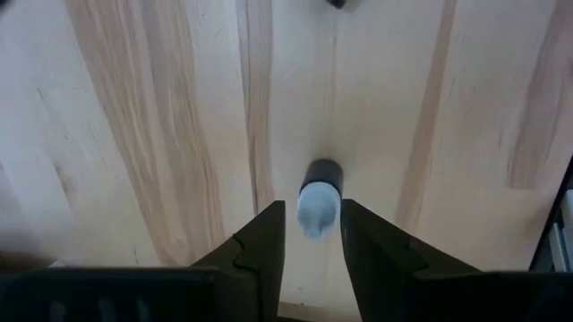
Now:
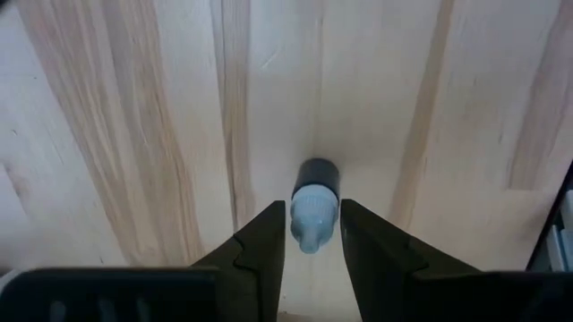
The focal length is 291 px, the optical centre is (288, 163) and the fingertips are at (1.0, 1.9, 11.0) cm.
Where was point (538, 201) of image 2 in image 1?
[538, 200]
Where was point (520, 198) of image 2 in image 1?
[521, 197]
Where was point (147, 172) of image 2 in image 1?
[178, 171]
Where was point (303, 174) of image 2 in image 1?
[309, 173]
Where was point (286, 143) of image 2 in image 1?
[302, 143]
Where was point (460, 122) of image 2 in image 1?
[462, 126]
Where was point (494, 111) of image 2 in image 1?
[494, 116]
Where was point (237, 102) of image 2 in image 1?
[260, 107]
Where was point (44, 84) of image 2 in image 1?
[92, 95]
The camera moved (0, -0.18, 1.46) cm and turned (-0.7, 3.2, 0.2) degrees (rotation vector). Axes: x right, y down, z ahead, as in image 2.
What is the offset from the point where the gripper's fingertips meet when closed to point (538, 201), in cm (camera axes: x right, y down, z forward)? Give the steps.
Match in image 1: (538, 200)
Lens distortion: small
Corrected for the turn = (538, 200) rotated by (0.7, -3.2, -0.2) degrees = (511, 194)
Disparity in x = 511 - 538 = -27 px
Pixels from centre = 511 - 288 = 223 px
Depth = (focal length * move right - pixels from centre * move ahead) / disparity = (291 * 0 - 223 * 1.46) / (-27) = (0 - 325.58) / (-27) = -325.58 / (-27) = 12.1 cm
Right of the camera = (x - centre x) * depth / focal length = (538 - 288) * 12.1 / 291 = 10.4 cm
Down from the camera = (y - centre y) * depth / focal length = (201 - 163) * 12.1 / 291 = 1.6 cm
From the fingertips = (right, down, depth) - fingertips = (10.4, 1.6, 12.1) - (1.0, 1.9, 11.0) = (9.4, -0.3, 1.1) cm
If I closed now, would that point be between the fingertips? no
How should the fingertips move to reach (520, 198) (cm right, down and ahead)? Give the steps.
Match in image 1: (521, 197)
Lens distortion: small
Corrected for the turn = (521, 197) rotated by (0.7, -3.2, -0.2) degrees = (495, 191)
Disparity in x = 495 - 520 = -25 px
Pixels from centre = 495 - 288 = 207 px
Depth = (focal length * move right - pixels from centre * move ahead) / disparity = (291 * 0 - 207 * 1.46) / (-25) = (0 - 302.22) / (-25) = -302.22 / (-25) = 12.1 cm
Right of the camera: about 9.8 cm
Down from the camera: about 1.4 cm
From the fingertips = (right, down, depth) - fingertips = (9.8, 1.4, 12.1) - (1.0, 1.9, 11.0) = (8.8, -0.5, 1.1) cm
If I closed now, would that point be between the fingertips? no
